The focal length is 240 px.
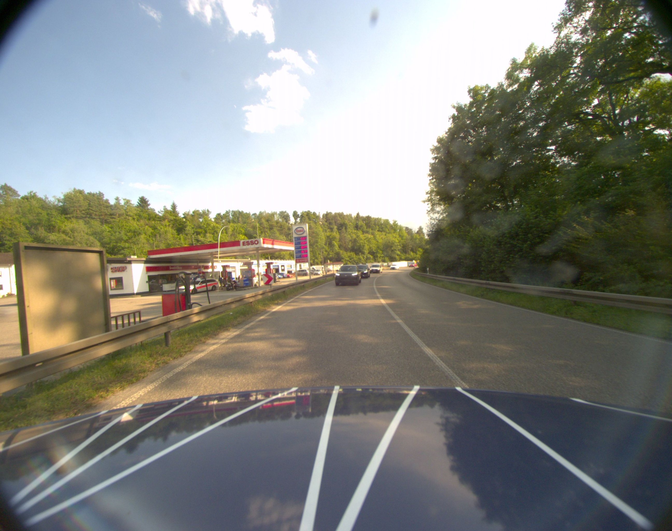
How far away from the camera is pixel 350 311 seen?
28.1ft

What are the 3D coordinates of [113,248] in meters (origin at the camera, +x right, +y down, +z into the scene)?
(-68.78, -6.08, 72.50)

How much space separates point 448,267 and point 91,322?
63.9 feet

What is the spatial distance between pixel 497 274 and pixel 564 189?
6932mm

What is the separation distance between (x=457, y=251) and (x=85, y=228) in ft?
275

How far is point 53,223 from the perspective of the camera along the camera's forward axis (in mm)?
70235

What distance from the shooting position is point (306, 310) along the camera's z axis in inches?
359

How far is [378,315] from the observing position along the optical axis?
7731mm

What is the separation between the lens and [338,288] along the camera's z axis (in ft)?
56.8

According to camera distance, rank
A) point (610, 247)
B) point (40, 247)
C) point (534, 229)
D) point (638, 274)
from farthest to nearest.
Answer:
point (40, 247) → point (534, 229) → point (610, 247) → point (638, 274)

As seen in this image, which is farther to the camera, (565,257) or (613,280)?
(565,257)

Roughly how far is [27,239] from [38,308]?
312ft

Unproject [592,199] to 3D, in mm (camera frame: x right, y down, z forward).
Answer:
(13493, -3615, 12505)

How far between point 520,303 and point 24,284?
12354mm

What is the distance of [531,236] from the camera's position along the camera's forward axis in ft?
36.2

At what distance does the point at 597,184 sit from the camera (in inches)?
490

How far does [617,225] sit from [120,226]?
337 ft

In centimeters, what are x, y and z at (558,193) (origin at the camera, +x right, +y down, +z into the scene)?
(1125, -381, 1202)

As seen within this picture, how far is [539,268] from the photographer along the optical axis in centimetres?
1078

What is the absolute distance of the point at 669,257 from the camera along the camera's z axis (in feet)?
21.4

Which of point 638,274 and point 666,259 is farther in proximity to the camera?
point 638,274

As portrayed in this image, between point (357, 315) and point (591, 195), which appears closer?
point (357, 315)

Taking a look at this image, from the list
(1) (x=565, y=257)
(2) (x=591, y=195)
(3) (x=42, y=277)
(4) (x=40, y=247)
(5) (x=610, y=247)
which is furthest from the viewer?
(4) (x=40, y=247)
